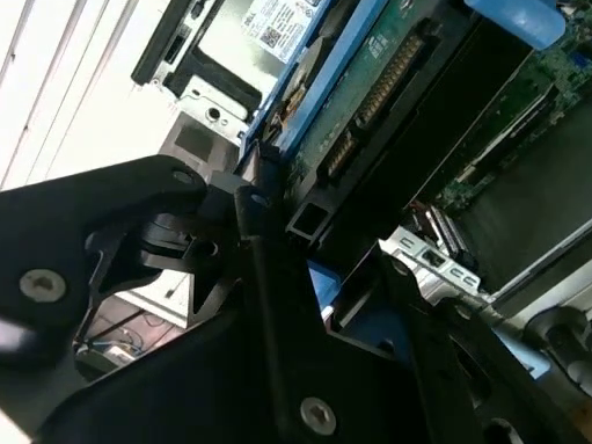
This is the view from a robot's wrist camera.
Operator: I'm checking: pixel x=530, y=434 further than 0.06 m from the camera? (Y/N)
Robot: Y
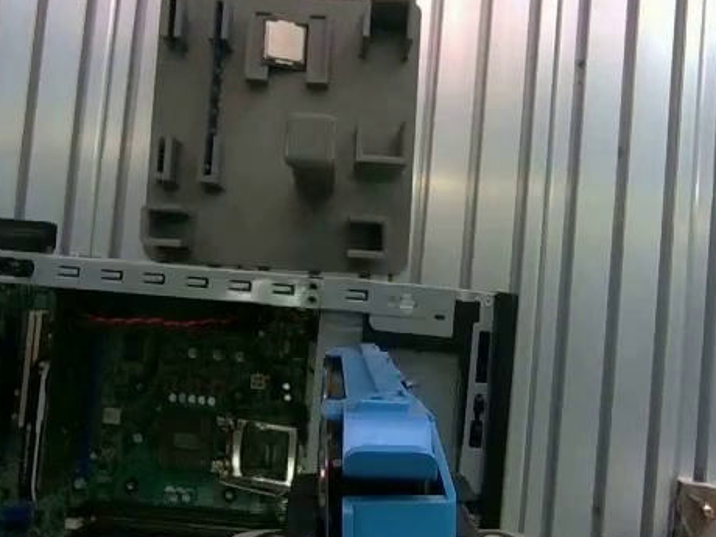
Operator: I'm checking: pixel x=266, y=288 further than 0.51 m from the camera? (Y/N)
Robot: N
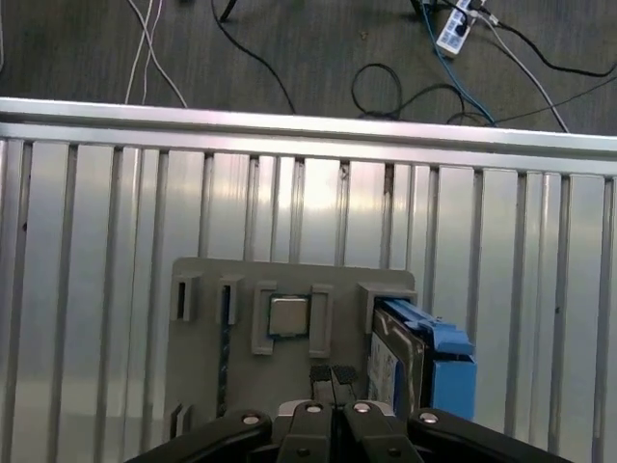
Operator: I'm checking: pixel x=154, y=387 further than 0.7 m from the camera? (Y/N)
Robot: N
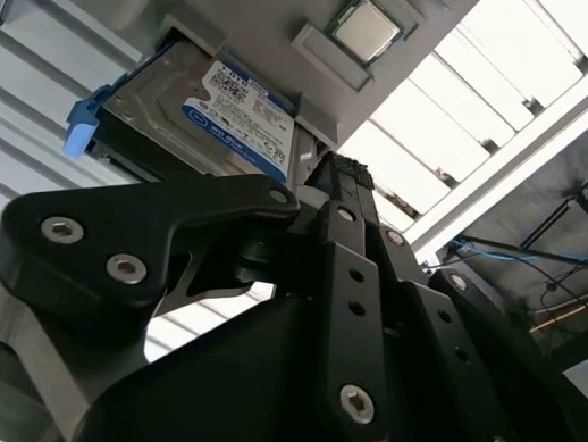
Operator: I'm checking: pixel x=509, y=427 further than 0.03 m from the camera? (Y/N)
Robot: Y
